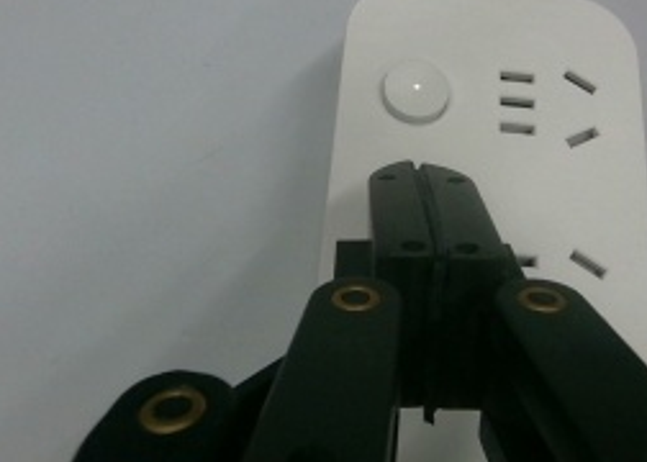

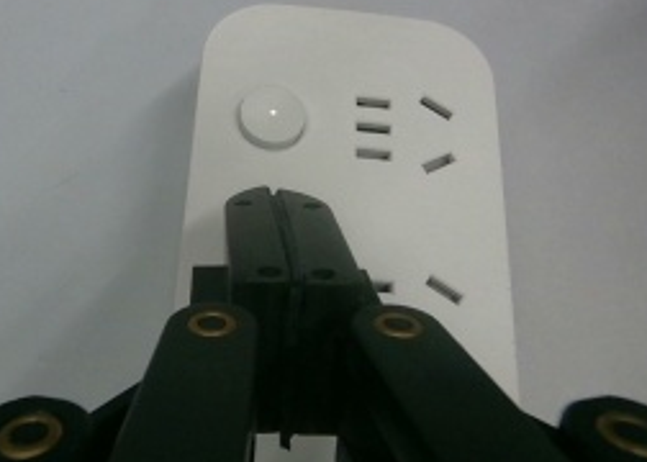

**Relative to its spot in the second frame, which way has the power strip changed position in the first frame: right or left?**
Right.

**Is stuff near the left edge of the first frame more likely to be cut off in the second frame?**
Yes.

